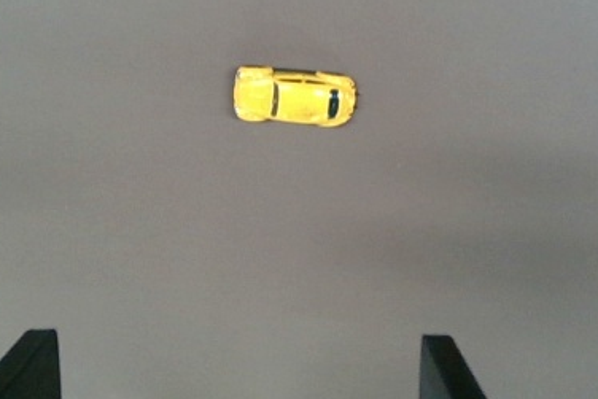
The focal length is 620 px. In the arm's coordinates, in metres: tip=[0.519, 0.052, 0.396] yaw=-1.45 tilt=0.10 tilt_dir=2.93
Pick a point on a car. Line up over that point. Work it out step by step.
Car: at (295, 94)
Going straight down, the gripper lands at: (282, 104)
Gap right in the image ≈ 0.011 m
Gap up in the image ≈ 0.009 m
Image right, in the arm's axes = (cos(yaw), sin(yaw)) = (cos(-1.45), sin(-1.45)) = (0.121, -0.993)
Image up, in the arm's axes = (-sin(yaw), cos(yaw)) = (0.993, 0.121)
Move = gap right × image right + gap up × image up = 0.011 × (0.121, -0.993) + 0.009 × (0.993, 0.121) = (0.010, -0.010) m
New position = tip + move = (0.519, 0.052) + (0.010, -0.010) = (0.529, 0.042) m
Length of the move = √(0.010² + (-0.010)²) = 0.014 m
Lined up before moving (within 0.02 m)? 0.014 < 0.02, so yes
